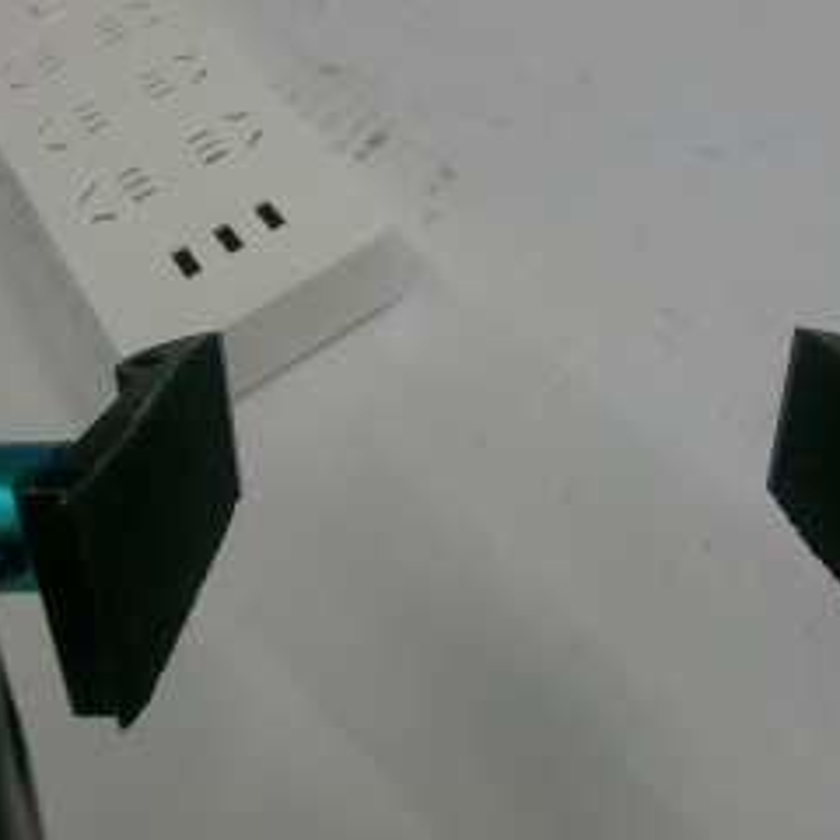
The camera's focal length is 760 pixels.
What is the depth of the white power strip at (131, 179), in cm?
24.4
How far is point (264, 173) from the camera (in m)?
0.234
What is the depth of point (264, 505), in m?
0.211
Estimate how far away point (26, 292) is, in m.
0.259
